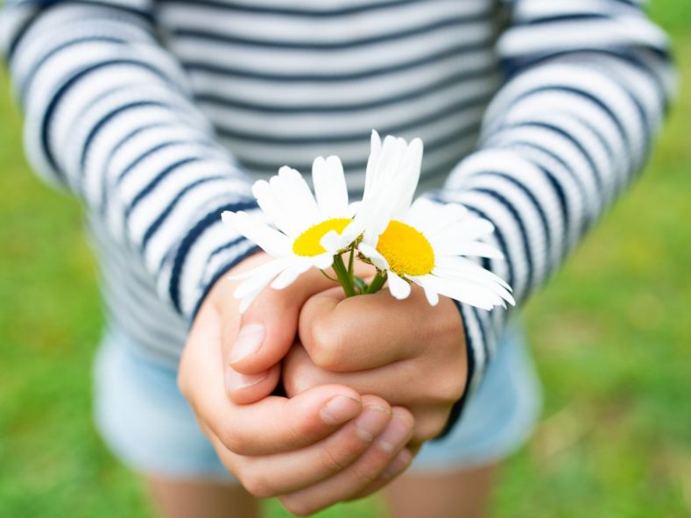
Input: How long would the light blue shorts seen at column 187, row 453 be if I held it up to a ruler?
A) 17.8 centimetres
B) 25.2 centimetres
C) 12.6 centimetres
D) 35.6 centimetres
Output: B
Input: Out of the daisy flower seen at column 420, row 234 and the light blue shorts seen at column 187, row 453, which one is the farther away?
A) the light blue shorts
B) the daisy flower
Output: A
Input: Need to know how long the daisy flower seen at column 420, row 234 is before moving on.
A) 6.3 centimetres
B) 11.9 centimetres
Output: A
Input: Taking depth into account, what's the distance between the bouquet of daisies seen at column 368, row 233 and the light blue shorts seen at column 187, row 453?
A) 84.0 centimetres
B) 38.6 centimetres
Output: B
